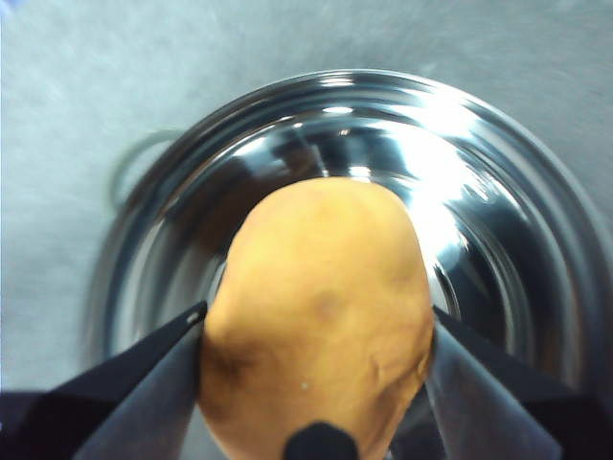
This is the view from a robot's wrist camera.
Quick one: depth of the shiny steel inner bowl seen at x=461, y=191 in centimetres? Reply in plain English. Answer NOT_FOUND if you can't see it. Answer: About 23.4 centimetres.
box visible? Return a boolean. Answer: false
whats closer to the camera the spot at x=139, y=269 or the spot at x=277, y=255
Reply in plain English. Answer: The spot at x=277, y=255, by the look of it.
